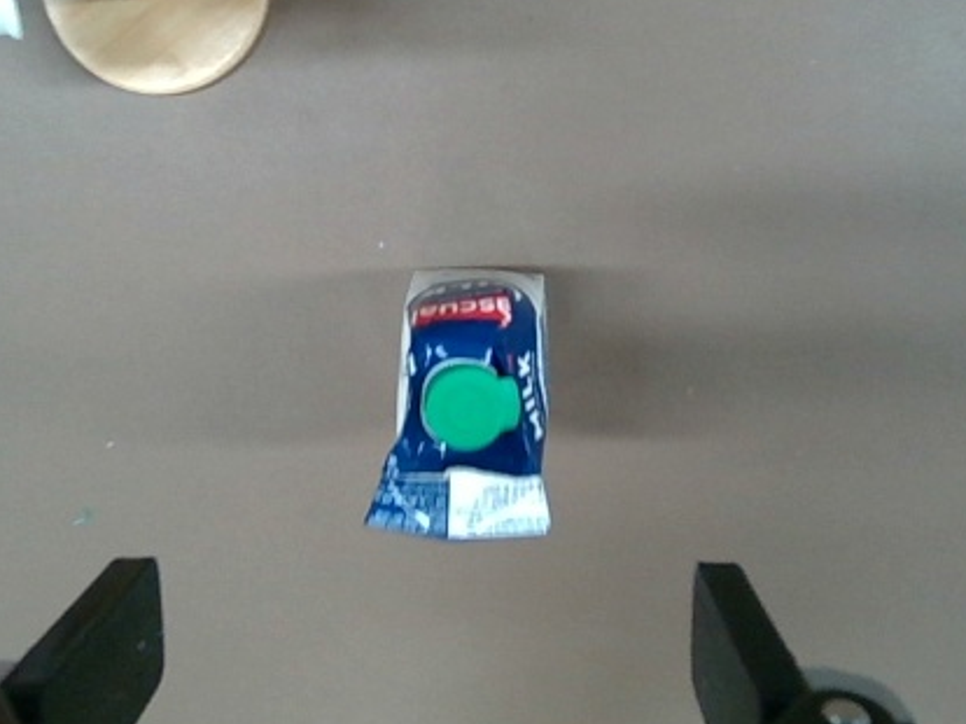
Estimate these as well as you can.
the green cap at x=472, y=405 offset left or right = 6 millimeters right
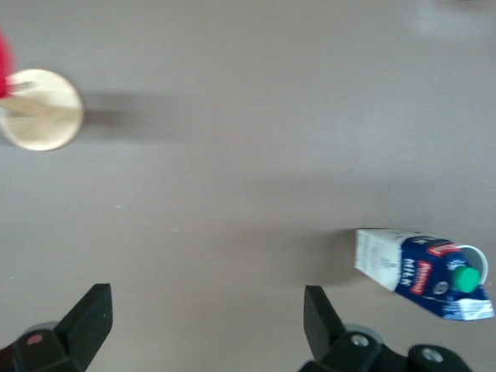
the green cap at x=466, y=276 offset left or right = 300 millimeters right
